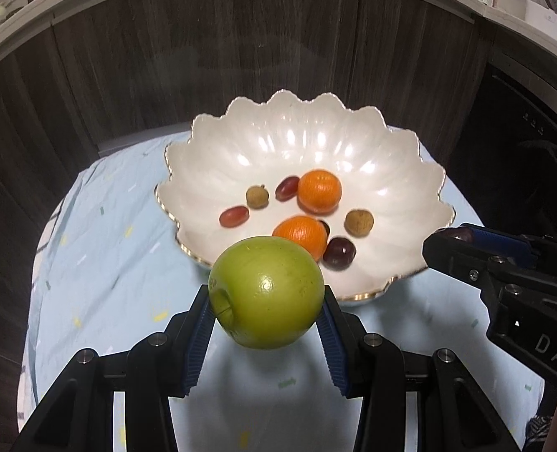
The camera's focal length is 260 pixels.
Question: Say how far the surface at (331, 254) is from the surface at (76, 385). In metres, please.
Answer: My estimate is 0.201 m.

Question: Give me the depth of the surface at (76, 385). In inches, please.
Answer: I'd say 1.8 in.

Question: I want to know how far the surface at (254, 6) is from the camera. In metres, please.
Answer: Close to 0.331 m.

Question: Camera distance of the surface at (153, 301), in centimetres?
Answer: I'd say 20.5 cm.

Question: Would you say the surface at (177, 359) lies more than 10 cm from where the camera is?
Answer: no

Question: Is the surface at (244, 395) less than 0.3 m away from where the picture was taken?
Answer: yes

